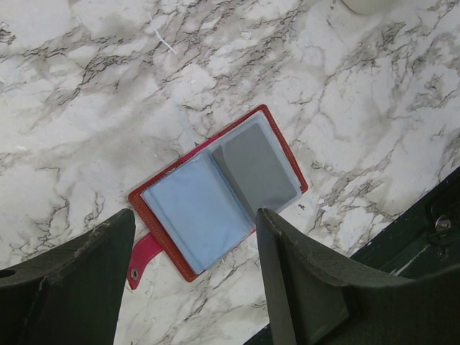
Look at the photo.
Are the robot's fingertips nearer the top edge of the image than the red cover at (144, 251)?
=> Yes
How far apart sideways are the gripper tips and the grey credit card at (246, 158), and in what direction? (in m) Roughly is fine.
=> Right: 0.04 meters
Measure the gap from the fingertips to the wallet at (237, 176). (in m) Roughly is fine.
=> 0.15 meters
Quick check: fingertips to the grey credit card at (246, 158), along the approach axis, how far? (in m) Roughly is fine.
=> 0.12 meters
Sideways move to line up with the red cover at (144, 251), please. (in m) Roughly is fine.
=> Left: 0.05 meters
